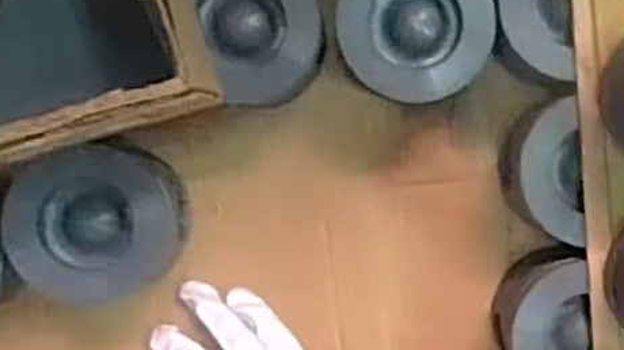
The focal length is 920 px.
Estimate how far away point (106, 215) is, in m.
0.512
